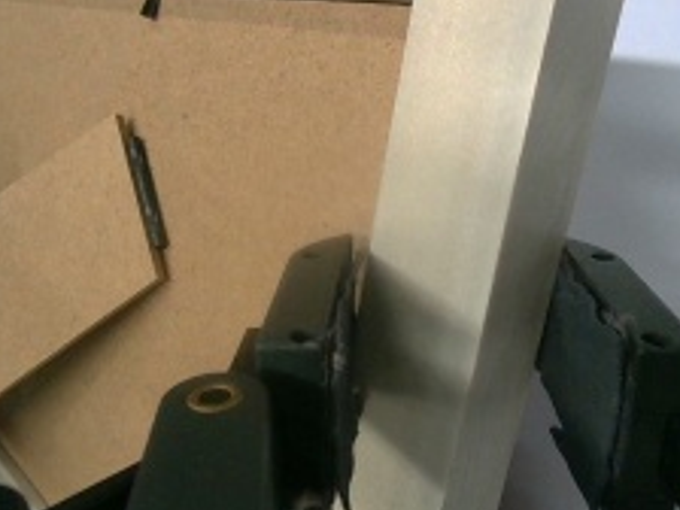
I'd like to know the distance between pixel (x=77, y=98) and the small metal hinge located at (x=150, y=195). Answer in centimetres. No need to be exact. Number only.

5

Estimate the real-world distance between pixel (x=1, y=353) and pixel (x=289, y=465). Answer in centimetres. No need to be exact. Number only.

15

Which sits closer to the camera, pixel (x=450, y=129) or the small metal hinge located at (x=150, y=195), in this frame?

pixel (x=450, y=129)

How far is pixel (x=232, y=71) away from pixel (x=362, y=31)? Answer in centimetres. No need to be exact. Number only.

5

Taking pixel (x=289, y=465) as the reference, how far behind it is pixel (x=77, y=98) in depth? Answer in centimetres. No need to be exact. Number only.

13

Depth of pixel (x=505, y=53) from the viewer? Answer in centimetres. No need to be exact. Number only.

8

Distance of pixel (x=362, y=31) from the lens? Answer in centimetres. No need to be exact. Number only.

11

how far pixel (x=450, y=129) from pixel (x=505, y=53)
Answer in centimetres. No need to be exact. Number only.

1

